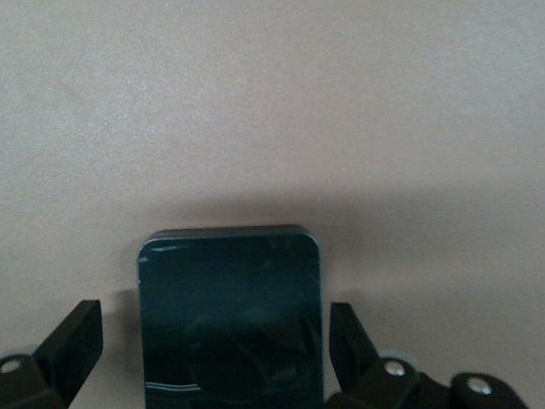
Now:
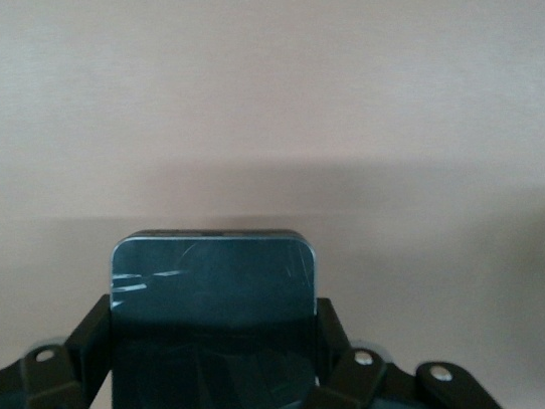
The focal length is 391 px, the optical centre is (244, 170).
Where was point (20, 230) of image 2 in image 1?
[442, 2]
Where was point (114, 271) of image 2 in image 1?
moved
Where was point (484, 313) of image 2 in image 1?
out of view
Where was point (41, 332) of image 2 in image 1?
[476, 138]
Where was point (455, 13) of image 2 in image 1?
out of view
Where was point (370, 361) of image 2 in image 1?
on the gripper
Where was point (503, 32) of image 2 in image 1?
out of view
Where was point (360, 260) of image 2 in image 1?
out of view
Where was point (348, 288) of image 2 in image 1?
out of view
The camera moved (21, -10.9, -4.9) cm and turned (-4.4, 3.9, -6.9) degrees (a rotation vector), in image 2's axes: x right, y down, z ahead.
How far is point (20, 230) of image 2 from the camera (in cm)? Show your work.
Match in image 1: (442, 2)
Lens distortion: small
Without the rotation = (442, 2) rotated by (4.4, -3.9, 6.9) degrees = (436, -5)
Parallax in x = 436 − 20 = 416 px
Pixels from centre = 436 − 244 = 192 px
Depth = (focal length × move right − pixels from centre × move ahead) ÷ parallax = (391 × 21 − 192 × (-4.9)) ÷ 416 = (8211 − (-940.8)) ÷ 416 = 9151.8 ÷ 416 = 22.0 cm
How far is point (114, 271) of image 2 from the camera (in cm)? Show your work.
Match in image 1: it moved, so can't triangulate
Estimated depth ≈ 13.4 cm
